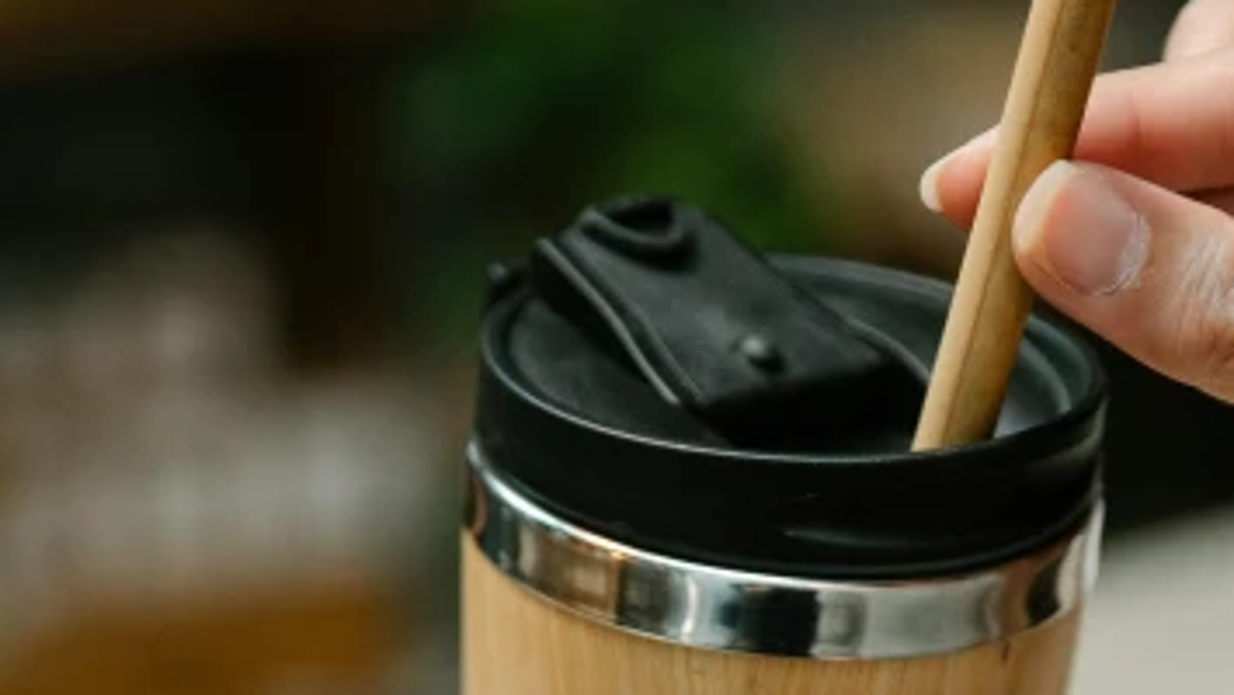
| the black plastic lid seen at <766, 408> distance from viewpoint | 60.1 cm |
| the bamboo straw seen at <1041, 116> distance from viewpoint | 59.0 cm |
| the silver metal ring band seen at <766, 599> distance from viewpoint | 57.4 cm |
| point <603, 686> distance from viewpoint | 58.9 cm |
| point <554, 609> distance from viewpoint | 59.0 cm |
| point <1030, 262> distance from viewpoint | 58.8 cm |
